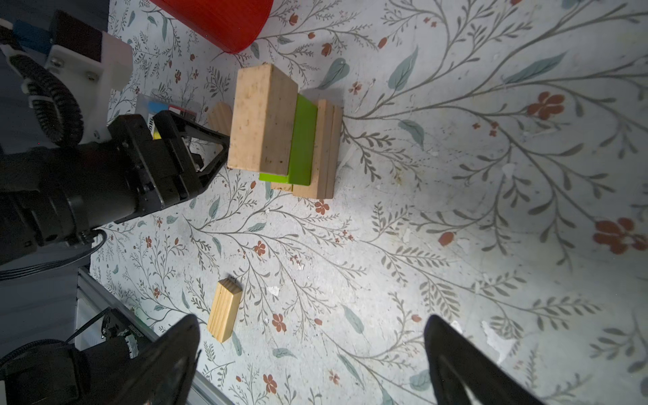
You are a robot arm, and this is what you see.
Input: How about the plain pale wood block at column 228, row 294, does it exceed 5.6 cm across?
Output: No
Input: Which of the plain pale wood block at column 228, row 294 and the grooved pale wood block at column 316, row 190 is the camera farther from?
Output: The plain pale wood block
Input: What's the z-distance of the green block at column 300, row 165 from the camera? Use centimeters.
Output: ~17.3 cm
